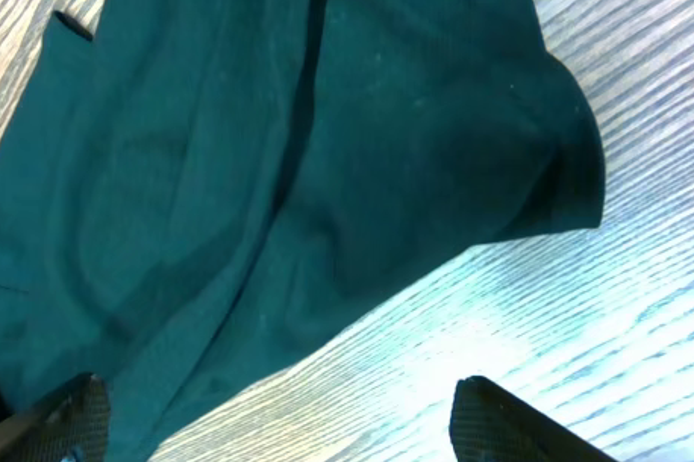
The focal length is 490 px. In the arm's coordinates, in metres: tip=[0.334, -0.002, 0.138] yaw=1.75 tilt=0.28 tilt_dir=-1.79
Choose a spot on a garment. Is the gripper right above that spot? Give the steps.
Garment: pixel (311, 123)
Going straight down, the gripper lands at: (360, 203)
Gap right in the picture ~ -0.025 m
Gap up in the picture ~ 0.035 m
Picture right, in the arm's axes = (cos(yaw), sin(yaw)) = (cos(1.75), sin(1.75)) = (-0.178, 0.984)
Picture up, in the arm's axes = (-sin(yaw), cos(yaw)) = (-0.984, -0.178)
Move = gap right * picture right + gap up * picture up = -0.025 * (-0.178, 0.984) + 0.035 * (-0.984, -0.178) = (-0.030, -0.031) m
Target = tip + move = (0.334, -0.002) + (-0.030, -0.031) = (0.304, -0.033) m
Length of the move = sqrt((-0.030)**2 + (-0.031)**2) = 0.043 m
Lined up (within 0.02 m)? 0.043 >= 0.02, so no
